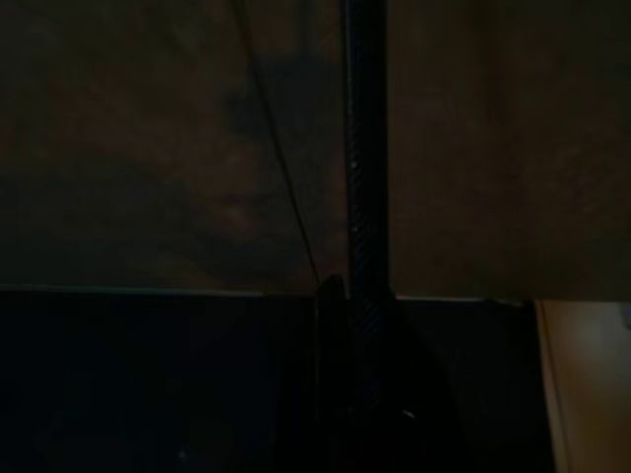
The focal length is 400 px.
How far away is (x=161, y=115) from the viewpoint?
25.3 centimetres

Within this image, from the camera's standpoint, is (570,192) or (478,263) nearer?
(570,192)

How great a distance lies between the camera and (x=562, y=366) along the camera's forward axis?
2.133ft

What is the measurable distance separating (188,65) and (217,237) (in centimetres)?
25.9

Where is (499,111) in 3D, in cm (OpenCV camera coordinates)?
(10.5, -6.7, 22.6)

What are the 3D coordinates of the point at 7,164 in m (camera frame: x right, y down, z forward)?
(-0.250, -0.054, 0.323)

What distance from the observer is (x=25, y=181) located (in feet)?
1.146

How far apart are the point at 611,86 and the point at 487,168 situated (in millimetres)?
88

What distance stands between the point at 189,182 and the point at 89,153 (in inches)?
3.00

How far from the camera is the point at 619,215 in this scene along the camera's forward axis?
1.093ft

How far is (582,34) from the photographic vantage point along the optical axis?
177mm

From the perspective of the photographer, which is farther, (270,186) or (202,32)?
(270,186)

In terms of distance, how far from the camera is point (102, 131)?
0.900 feet

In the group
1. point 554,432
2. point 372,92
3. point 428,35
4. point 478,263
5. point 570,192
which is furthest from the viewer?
point 554,432

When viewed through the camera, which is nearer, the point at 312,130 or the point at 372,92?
the point at 372,92

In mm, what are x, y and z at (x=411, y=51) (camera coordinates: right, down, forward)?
(46, -86, 191)

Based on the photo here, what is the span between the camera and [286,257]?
497mm

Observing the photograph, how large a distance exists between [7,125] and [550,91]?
343mm

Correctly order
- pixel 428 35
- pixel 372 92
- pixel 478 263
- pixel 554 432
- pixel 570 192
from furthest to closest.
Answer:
pixel 554 432 > pixel 478 263 > pixel 570 192 > pixel 428 35 > pixel 372 92

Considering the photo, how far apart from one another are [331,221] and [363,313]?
303 millimetres

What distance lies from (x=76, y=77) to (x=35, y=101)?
0.046m

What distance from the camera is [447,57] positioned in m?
0.193

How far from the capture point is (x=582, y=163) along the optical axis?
0.878 feet
